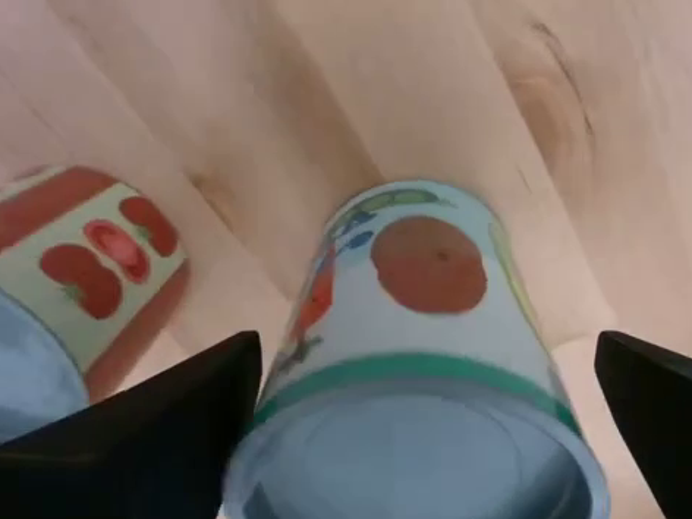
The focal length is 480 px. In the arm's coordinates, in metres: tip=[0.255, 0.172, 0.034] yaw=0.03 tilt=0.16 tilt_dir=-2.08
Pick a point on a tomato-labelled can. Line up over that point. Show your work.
Tomato-labelled can: pixel (424, 337)
Where the gripper would land: (436, 250)
Error right in the image: about -0.002 m
Error up in the image: about 0.020 m (measured parallel to the ground, though from here the point appears below the landing spot)
Image right, in the arm's axes = (cos(yaw), sin(yaw)) = (cos(0.03), sin(0.03)) = (1.000, 0.030)
Image up, in the arm's axes = (-sin(yaw), cos(yaw)) = (-0.030, 1.000)
Move = error right * image right + error up * image up = -0.002 * (1.000, 0.030) + 0.020 * (-0.030, 1.000) = (-0.003, 0.020) m
Target = tip + move = (0.255, 0.172) + (-0.003, 0.020) = (0.252, 0.192) m
Distance to move = sqrt((-0.003)^2 + 0.020^2) = 0.02022 m
Lined up already (within 0.02 m)? 0.02022 >= 0.02, so no
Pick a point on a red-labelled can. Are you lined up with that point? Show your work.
Red-labelled can: pixel (44, 279)
Where the gripper would land: (436, 250)
Error right in the image: about -0.086 m
Error up in the image: about 0.017 m (measured parallel to the ground, though from here the point appears below the landing spot)
Image right, in the arm's axes = (cos(yaw), sin(yaw)) = (cos(0.03), sin(0.03)) = (1.000, 0.030)
Image up, in the arm's axes = (-sin(yaw), cos(yaw)) = (-0.030, 1.000)
Move = error right * image right + error up * image up = -0.086 * (1.000, 0.030) + 0.017 * (-0.030, 1.000) = (-0.087, 0.014) m
Target = tip + move = (0.255, 0.172) + (-0.087, 0.014) = (0.168, 0.186) m
Distance to move = sqrt((-0.087)^2 + 0.014^2) = 0.088 m
Lined up (within 0.02 m)? 0.088 >= 0.02, so no
